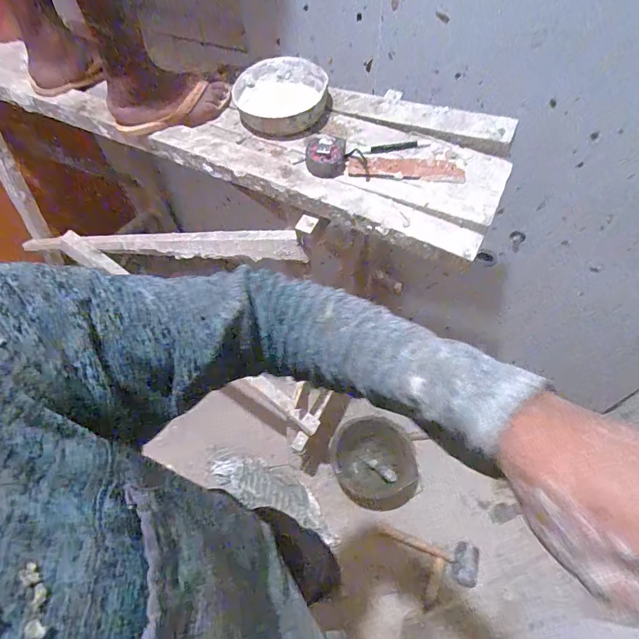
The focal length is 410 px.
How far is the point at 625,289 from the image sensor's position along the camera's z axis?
3.395ft

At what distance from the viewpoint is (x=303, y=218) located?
719 millimetres

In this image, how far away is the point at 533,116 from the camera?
0.846 meters

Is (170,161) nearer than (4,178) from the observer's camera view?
Yes

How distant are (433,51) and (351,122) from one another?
10.19 inches

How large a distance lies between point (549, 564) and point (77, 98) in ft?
5.280

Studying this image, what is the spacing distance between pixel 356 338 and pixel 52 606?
0.202 meters

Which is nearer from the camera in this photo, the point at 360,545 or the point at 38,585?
the point at 38,585

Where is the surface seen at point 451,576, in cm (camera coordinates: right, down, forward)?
(39.3, 76.6, 120.8)

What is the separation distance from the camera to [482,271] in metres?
1.194

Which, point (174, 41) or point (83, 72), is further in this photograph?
point (83, 72)

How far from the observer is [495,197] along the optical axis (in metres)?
0.665

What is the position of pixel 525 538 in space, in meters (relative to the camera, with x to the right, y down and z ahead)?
(0.605, 0.641, 1.190)

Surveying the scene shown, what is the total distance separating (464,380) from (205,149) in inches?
26.92

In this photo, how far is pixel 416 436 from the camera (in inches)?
53.52

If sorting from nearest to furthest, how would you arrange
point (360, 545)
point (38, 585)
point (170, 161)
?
point (38, 585)
point (170, 161)
point (360, 545)

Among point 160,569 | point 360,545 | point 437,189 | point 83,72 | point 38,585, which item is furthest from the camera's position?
point 360,545

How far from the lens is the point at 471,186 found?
0.673 m

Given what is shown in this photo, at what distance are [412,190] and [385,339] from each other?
0.481 m

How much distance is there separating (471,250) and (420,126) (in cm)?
26.0

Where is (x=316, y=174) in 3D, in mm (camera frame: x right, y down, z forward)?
(-5, -251, 702)

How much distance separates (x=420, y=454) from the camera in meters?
1.336

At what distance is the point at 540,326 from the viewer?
1.188 meters
